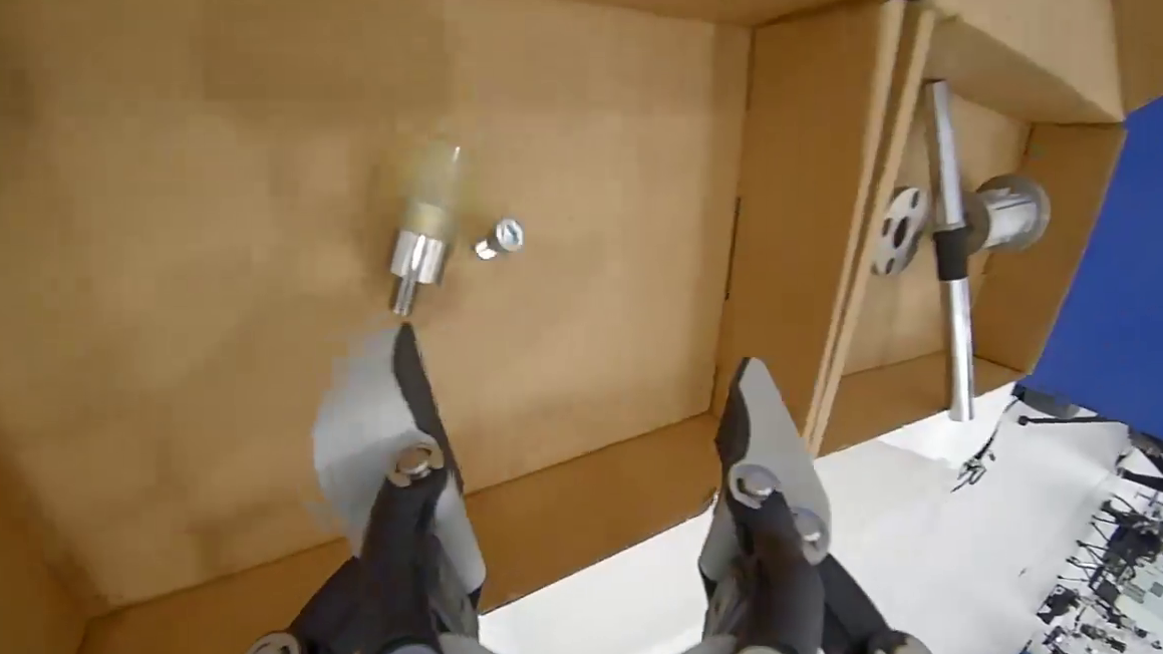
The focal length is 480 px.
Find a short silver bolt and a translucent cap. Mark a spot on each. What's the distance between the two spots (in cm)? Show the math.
Short silver bolt: pixel (502, 236), depth: about 18.0 cm
Translucent cap: pixel (423, 227), depth: about 15.9 cm
Gap in the image plane: about 2.3 cm
Depth gap = 18.0 - 15.9 = 2.1 cm
Distance = sqrt(gap in the image plane^2 + depth gap^2) = sqrt(2.3^2 + 2.1^2) = 3.1 cm
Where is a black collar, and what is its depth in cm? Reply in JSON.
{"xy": [952, 260], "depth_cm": 30.2}
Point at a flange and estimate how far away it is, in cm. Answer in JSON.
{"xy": [1010, 215], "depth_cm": 31.5}
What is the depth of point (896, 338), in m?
0.388
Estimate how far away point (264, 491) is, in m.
0.177
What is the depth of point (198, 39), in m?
0.124
